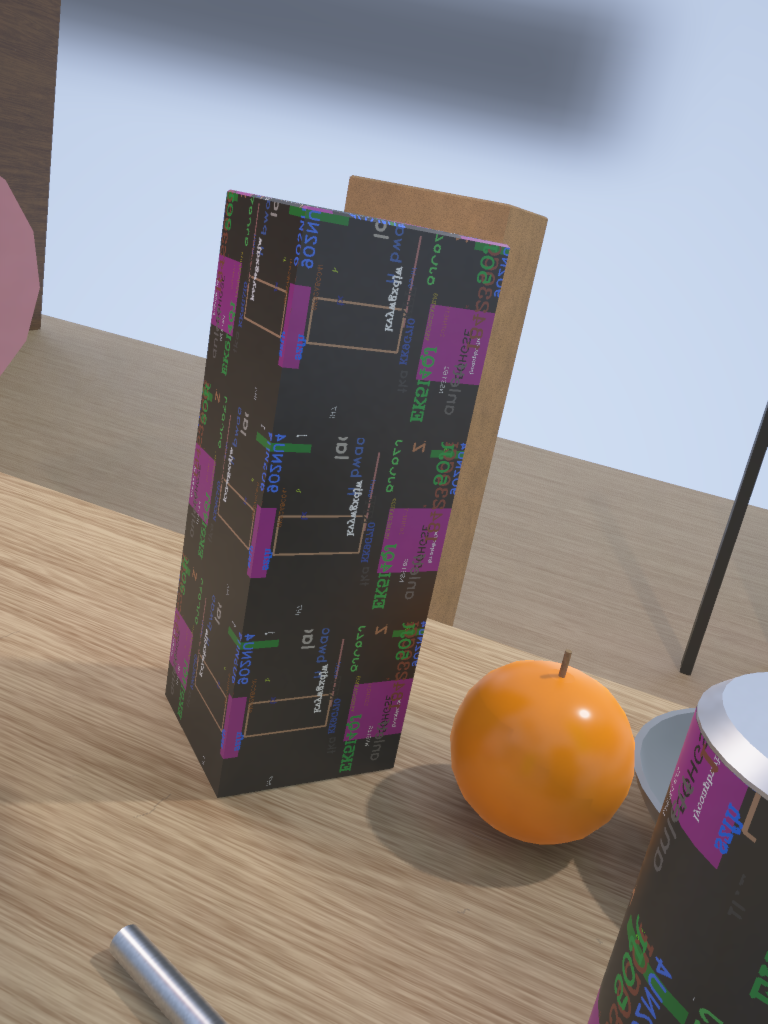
Under 6000 mm from the camera, pixel (578, 613)? True or false?

true

Find the depth of pixel (753, 602). Answer in a sentence.

Pixel (753, 602) lies at roughly 3143 mm from the camera.

Depth to the box at (322, 485), please. Answer in a sentence.

The box at (322, 485) appears at a camera distance of 287 mm.

